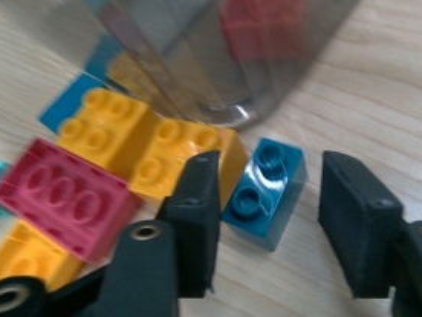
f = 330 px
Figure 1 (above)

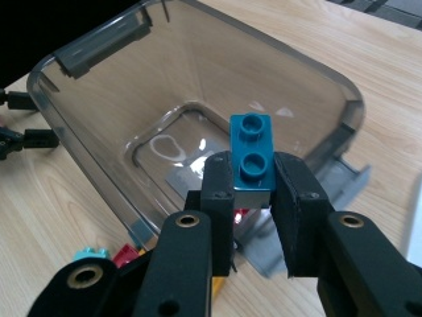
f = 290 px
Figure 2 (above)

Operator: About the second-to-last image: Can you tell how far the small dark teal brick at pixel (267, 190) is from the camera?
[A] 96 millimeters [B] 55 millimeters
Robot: A
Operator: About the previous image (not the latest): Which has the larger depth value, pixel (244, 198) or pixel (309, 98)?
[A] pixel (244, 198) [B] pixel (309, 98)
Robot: B
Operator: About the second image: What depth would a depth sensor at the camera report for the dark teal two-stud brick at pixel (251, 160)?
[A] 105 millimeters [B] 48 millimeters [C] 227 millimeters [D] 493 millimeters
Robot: A
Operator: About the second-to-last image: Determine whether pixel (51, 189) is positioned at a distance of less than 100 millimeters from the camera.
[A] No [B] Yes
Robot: A
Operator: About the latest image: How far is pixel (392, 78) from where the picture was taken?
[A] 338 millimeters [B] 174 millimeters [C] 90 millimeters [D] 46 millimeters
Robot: A
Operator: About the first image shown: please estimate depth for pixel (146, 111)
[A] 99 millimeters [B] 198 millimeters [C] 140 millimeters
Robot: C
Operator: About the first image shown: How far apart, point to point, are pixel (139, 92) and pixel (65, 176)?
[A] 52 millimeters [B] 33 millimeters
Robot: A
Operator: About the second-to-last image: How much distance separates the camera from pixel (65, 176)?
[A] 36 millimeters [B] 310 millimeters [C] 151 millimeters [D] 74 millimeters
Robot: C
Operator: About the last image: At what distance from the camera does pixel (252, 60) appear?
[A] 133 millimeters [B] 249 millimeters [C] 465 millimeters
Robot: B
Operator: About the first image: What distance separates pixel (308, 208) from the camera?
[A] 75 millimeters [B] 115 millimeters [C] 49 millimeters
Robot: B
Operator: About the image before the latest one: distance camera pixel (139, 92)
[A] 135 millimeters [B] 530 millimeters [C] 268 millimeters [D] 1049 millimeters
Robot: A
